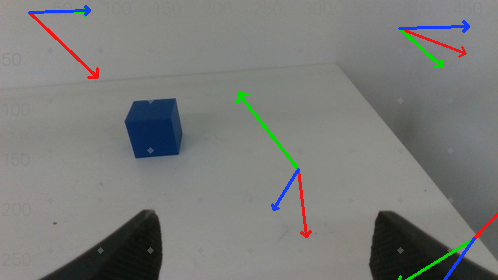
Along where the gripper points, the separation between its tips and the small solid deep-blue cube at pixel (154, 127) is 27 cm.
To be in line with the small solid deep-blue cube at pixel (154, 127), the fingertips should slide 11 cm to the left.
